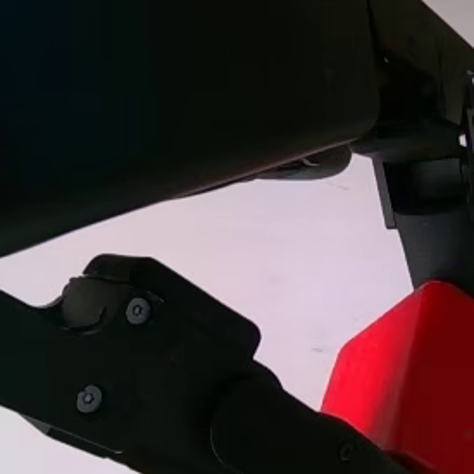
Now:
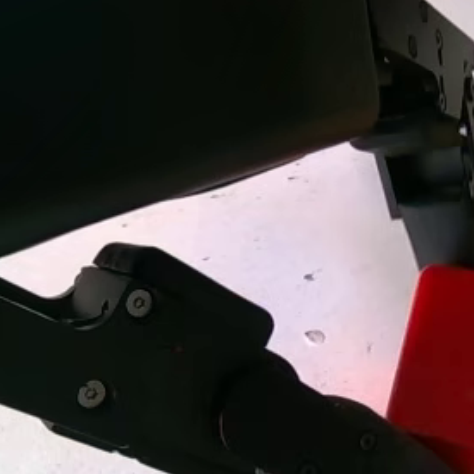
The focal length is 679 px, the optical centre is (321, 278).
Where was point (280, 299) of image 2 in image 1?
hidden
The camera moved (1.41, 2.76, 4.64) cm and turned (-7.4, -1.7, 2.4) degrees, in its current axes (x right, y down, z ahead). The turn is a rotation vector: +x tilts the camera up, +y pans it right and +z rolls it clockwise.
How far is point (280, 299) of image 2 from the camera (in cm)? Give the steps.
Same point in image 1: hidden, so can't triangulate
Depth ≈ 21.3 cm
